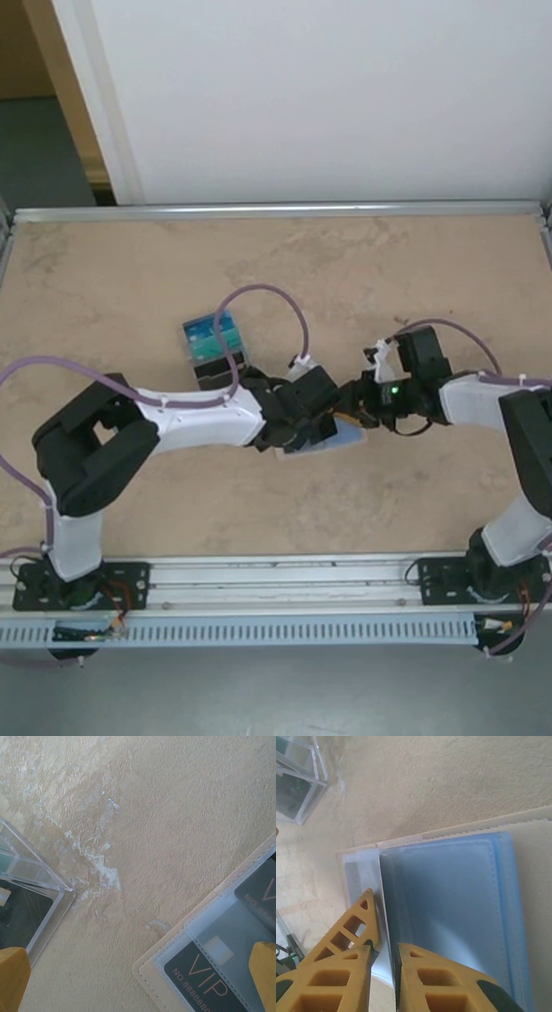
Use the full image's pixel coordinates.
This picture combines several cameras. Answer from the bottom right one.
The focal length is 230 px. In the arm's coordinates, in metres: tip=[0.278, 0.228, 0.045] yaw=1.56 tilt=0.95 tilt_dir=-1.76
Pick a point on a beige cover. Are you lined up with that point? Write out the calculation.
Beige cover: at (545, 886)
Spot straight below the gripper: (433, 931)
Gap right in the picture ≈ 0.040 m
Gap up in the picture ≈ 0.035 m
Picture right, in the arm's axes = (cos(yaw), sin(yaw)) = (cos(1.56), sin(1.56)) = (0.011, 1.000)
Picture up, in the arm's axes = (-sin(yaw), cos(yaw)) = (-1.000, 0.011)
Move = gap right · picture right + gap up · picture up = 0.040 · (0.011, 1.000) + 0.035 · (-1.000, 0.011) = (-0.035, 0.040) m
Goal = tip + move = (0.278, 0.228) + (-0.035, 0.040) = (0.243, 0.268) m
Length of the move = √((-0.035)² + 0.040²) = 0.053 m
Lined up (within 0.02 m)? 0.053 ≥ 0.02, so no
